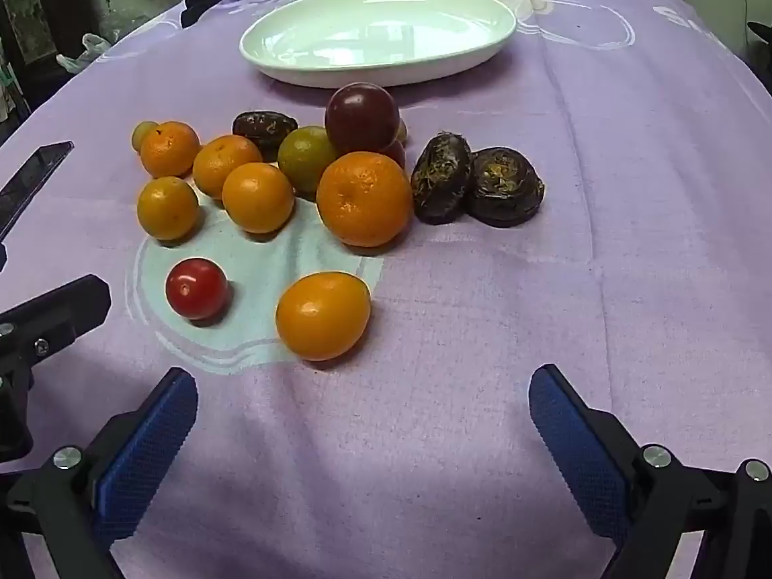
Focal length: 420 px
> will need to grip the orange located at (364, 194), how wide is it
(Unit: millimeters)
45
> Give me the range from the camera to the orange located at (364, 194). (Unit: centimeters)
18.3
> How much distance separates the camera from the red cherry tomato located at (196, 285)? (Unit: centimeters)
17.5
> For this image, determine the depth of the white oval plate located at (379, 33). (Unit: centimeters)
37.7
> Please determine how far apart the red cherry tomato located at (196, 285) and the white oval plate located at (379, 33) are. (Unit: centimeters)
32.3
